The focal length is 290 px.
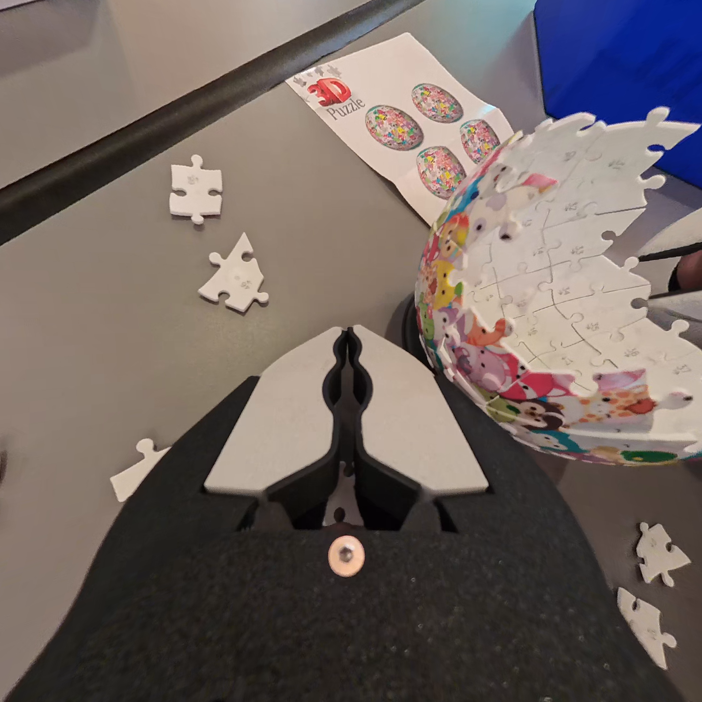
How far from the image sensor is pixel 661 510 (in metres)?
0.190

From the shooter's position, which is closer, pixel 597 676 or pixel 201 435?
pixel 597 676

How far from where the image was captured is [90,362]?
4.92 inches

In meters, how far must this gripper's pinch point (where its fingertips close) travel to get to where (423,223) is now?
0.110

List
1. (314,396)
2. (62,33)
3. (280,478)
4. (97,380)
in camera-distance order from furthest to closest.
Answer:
(62,33) > (97,380) > (314,396) > (280,478)

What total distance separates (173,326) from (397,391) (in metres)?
0.112

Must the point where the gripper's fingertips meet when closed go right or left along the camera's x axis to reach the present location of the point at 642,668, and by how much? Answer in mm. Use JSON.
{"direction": "right", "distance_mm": 42}

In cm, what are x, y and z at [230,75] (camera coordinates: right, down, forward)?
(-7.8, -17.9, 19.1)

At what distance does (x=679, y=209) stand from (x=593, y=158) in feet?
1.061

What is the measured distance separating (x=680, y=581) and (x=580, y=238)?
21.6cm

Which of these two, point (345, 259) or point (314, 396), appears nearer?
point (314, 396)

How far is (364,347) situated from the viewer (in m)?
0.110

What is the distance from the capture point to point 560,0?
11.76 inches

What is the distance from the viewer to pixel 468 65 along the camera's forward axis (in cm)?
27.3

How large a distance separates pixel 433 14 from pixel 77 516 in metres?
0.456

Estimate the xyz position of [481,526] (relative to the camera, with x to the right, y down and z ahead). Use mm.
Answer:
(25, 34, 56)

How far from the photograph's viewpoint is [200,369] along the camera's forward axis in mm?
136

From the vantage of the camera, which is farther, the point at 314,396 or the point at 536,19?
the point at 536,19

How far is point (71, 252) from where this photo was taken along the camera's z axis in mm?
134

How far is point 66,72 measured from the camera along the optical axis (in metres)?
0.159

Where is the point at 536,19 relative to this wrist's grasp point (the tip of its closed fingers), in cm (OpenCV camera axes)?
(21.1, -36.4, 18.9)

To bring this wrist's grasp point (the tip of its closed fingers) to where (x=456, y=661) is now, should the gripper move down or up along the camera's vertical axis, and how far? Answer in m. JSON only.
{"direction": "down", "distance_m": 0.050}

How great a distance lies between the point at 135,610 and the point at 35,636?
0.108 metres

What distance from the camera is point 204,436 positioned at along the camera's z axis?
0.245ft

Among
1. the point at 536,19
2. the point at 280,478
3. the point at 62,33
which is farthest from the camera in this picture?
the point at 536,19

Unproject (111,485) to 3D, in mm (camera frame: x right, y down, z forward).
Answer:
(-94, 53, 115)
